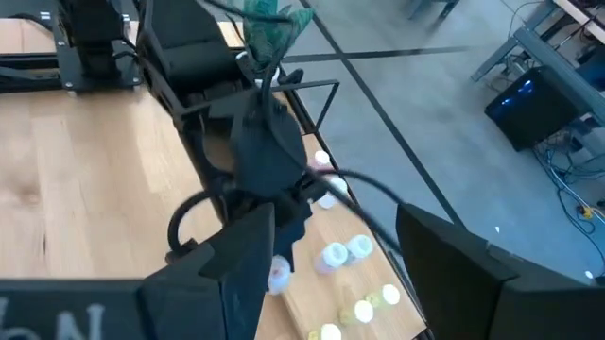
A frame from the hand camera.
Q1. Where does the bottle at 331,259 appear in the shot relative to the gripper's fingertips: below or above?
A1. below

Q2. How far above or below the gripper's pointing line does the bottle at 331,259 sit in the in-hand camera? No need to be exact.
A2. 227 millimeters down

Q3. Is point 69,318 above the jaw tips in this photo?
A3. no

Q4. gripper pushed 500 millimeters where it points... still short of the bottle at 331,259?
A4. no

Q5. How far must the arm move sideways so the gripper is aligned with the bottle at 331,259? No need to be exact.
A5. 33 millimeters to the right

